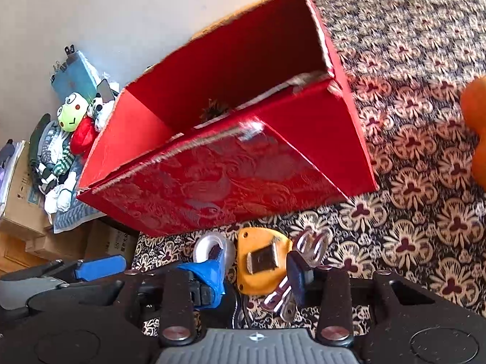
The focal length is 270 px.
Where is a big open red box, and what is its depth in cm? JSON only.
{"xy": [229, 177], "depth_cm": 20.8}
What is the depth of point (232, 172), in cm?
20.2
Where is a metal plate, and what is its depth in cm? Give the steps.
Pixel: (263, 260)
Opposite edges: (260, 248), (264, 271)
Size in the image = sqrt((264 - 260)^2 + (271 - 248)^2) = 23 px
True size ≈ 2.0 cm
Distance from the camera = focal length * true size / size in the image = 270 * 2.0 / 23 = 23.5 cm
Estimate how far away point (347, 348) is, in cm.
5.1
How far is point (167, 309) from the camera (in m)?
0.064
